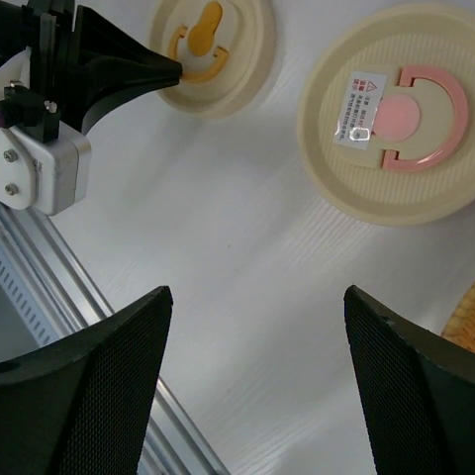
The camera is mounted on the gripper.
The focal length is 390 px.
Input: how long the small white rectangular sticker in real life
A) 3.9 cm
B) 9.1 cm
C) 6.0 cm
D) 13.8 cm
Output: A)
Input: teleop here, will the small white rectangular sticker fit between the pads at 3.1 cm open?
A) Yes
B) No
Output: A)
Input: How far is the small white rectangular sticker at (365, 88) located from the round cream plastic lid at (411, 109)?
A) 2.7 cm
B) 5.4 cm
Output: A)
